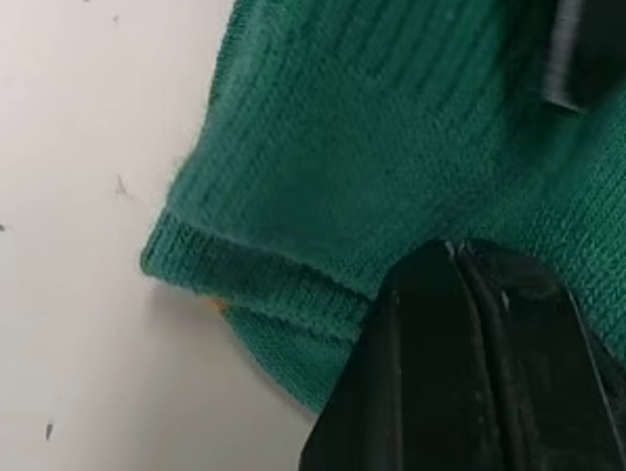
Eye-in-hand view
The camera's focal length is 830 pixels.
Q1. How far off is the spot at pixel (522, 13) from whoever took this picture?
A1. 3.2 inches

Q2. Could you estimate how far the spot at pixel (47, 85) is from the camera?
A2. 5.1 inches

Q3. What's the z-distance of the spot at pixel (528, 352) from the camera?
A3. 2.7 inches

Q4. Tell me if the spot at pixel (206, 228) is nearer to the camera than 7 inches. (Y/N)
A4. Y

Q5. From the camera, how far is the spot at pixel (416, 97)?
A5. 3.4 inches

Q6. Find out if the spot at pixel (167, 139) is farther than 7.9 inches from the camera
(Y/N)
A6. N

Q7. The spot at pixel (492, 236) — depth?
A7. 3.7 inches

